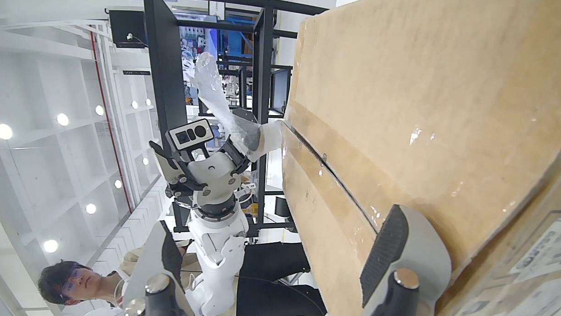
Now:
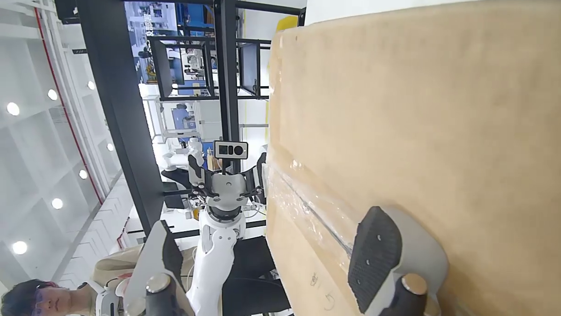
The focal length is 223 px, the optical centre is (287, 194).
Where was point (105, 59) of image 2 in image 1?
[162, 70]
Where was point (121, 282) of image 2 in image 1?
hidden
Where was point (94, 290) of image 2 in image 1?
[121, 278]
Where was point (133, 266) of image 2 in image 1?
hidden
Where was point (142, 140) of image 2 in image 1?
hidden
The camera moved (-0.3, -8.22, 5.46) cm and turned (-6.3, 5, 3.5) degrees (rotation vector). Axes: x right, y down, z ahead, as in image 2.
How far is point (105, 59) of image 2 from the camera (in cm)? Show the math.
Same point in image 1: (162, 70)
Lens distortion: too large to triangulate
Depth: about 52.5 cm
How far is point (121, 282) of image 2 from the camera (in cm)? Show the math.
Same point in image 1: hidden, so can't triangulate
Depth: about 87.5 cm
